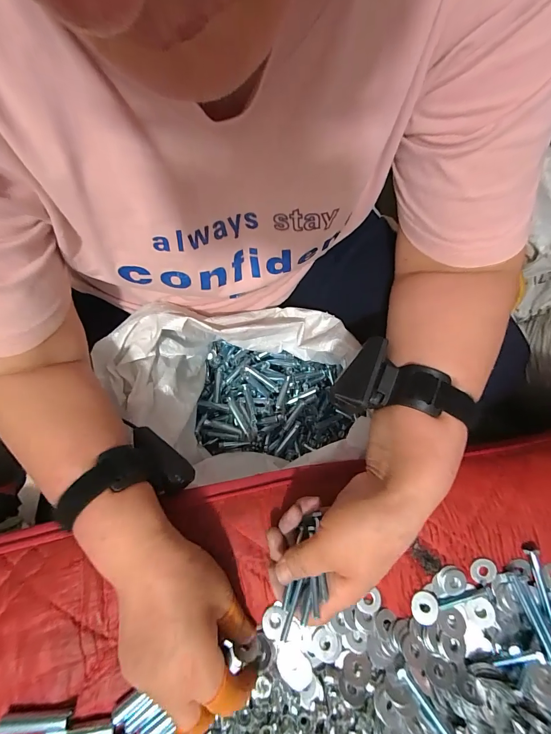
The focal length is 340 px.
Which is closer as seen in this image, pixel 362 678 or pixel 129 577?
pixel 129 577

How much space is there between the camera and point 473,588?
28.8 cm

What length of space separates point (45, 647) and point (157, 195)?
0.346m

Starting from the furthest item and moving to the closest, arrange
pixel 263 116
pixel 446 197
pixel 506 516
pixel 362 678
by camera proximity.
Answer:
pixel 506 516 → pixel 362 678 → pixel 446 197 → pixel 263 116

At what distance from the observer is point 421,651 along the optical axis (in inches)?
10.84

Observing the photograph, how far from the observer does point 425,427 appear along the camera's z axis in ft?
0.809

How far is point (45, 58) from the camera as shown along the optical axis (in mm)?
155

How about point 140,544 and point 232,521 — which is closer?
point 140,544

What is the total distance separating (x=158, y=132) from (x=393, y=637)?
40.5 cm

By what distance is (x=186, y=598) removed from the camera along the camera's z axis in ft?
0.775

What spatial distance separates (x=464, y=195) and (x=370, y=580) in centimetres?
26.7

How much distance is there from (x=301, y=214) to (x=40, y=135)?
162 millimetres

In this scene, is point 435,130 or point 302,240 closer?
point 435,130

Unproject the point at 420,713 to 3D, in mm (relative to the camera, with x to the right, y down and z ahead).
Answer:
(108, 259, 253)

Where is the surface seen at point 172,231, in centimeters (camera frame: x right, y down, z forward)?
(-7.2, -9.4, 23.6)

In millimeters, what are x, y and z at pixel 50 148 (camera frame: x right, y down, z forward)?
(-120, -116, 181)

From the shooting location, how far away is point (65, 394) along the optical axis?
0.929 feet

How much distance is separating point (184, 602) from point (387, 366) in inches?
9.10

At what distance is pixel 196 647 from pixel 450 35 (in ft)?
1.260

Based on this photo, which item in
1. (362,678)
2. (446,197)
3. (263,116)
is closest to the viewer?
(263,116)

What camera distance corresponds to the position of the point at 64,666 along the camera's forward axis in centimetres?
26.1

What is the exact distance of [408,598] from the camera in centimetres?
28.9

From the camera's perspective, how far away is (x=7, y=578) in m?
0.284
